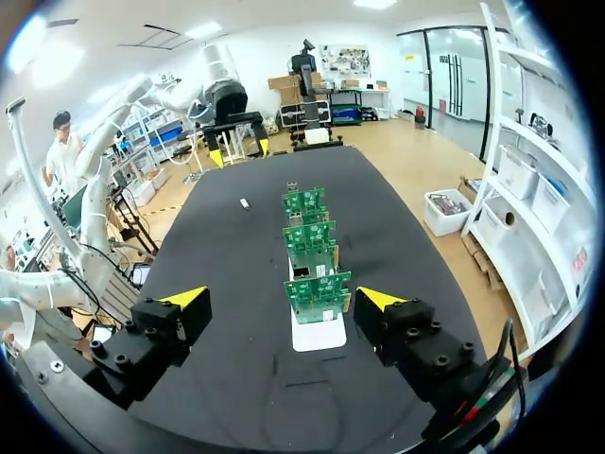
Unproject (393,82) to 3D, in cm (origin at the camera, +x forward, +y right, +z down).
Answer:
(335.3, 237.5, -322.8)

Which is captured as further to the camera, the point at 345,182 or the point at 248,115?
the point at 345,182

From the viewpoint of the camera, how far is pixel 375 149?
2507mm

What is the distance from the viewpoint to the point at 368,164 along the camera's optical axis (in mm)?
638

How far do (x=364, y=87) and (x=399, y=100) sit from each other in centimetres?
97.7

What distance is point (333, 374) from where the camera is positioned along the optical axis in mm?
213

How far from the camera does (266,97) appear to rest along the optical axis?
3407 millimetres

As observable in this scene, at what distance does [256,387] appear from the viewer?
0.690 ft

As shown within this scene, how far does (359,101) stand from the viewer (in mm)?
3602

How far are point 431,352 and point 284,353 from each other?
0.863 feet

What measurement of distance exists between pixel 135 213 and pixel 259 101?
306.1cm

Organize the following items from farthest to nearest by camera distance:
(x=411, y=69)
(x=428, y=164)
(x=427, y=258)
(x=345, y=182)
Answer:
(x=411, y=69) > (x=428, y=164) > (x=345, y=182) > (x=427, y=258)

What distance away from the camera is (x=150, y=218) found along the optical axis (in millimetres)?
2149

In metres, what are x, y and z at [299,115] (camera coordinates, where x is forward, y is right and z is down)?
(3.308, 0.143, -1.941)

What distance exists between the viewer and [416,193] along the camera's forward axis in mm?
1659

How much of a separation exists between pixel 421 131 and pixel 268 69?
10.370ft

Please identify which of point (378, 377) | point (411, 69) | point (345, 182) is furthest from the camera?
point (411, 69)

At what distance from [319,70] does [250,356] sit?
4608 millimetres

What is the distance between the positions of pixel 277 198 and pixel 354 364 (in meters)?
0.460

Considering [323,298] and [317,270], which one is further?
[317,270]

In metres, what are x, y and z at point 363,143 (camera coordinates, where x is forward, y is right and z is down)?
(2.749, 1.098, -1.196)

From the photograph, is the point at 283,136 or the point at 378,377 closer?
the point at 378,377

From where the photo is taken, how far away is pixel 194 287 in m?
0.373
